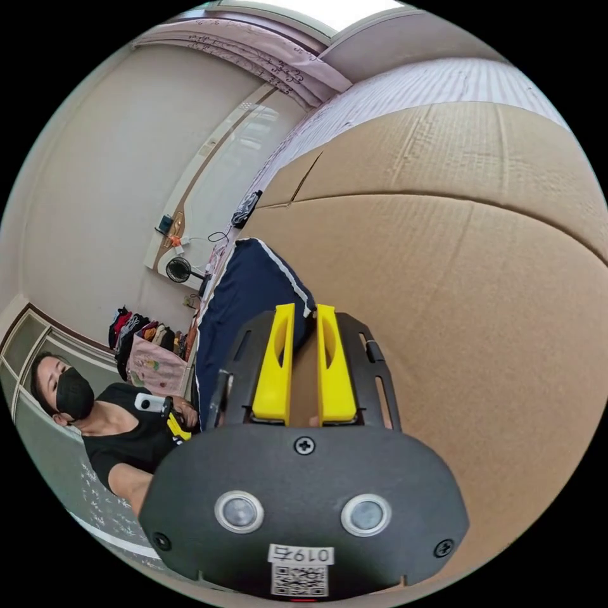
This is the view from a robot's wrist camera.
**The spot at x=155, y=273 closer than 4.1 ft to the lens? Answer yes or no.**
No.

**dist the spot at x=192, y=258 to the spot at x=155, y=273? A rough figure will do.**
~2 ft.

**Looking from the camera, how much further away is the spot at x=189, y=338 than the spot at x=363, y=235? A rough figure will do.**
~5 ft.

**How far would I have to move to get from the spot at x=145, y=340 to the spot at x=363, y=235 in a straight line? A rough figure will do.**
~7 ft.

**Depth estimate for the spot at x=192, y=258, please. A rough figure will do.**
~5 ft.

